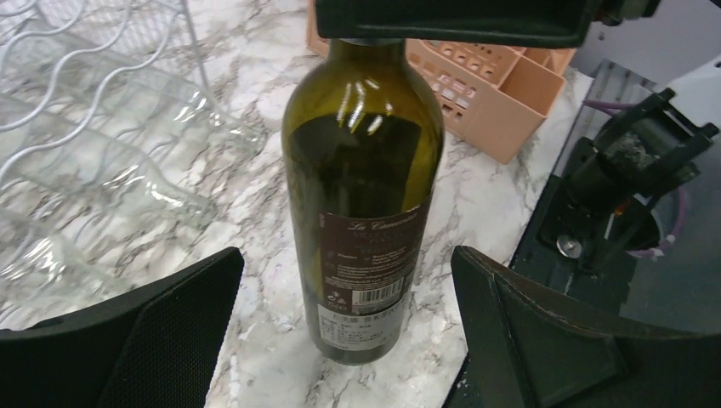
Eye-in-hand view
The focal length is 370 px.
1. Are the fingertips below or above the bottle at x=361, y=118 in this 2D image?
Below
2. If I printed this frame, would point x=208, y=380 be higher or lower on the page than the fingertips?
Lower
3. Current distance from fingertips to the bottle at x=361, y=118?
Around 5.4 cm
